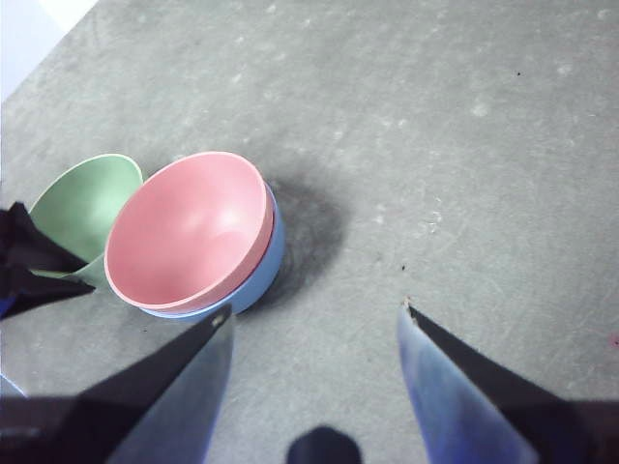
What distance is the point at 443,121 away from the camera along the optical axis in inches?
17.03

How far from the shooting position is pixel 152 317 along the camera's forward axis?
426mm

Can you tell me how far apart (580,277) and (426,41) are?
31.2 cm

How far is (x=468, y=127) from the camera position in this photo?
42.0cm

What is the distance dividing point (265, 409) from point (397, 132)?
0.944ft

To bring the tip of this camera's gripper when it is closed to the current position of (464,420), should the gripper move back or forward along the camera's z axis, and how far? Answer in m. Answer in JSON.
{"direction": "back", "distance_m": 0.045}

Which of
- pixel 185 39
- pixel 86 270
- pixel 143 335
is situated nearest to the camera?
pixel 86 270

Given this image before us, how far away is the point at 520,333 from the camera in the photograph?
318 millimetres

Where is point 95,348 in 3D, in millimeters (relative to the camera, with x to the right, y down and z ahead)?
(-217, 115, 429)

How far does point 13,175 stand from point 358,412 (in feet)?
1.928

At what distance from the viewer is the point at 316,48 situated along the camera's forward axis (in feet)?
1.802

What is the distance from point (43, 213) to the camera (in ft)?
1.512

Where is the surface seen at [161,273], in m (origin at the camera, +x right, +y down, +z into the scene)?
(-0.140, 0.038, 0.393)

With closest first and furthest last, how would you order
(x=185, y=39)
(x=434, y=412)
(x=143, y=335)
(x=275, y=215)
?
(x=434, y=412) → (x=275, y=215) → (x=143, y=335) → (x=185, y=39)

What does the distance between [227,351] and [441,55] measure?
17.76 inches

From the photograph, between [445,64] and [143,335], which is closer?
[143,335]

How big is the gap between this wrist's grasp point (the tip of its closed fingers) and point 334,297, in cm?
24.7

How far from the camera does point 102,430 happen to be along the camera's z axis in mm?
62

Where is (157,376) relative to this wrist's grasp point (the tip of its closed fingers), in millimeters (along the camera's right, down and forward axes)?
(-31, 3, -48)

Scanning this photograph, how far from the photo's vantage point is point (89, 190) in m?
0.488

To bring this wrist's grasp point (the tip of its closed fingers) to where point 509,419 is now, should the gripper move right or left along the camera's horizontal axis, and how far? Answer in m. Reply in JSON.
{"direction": "right", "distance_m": 0.032}

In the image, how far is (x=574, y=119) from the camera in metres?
0.388

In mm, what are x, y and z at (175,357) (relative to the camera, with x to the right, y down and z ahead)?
(-30, 27, 94)

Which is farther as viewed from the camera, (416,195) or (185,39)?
(185,39)

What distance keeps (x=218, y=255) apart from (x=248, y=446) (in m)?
0.167

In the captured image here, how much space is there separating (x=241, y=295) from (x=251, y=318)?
6.7cm

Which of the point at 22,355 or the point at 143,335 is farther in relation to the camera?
the point at 22,355
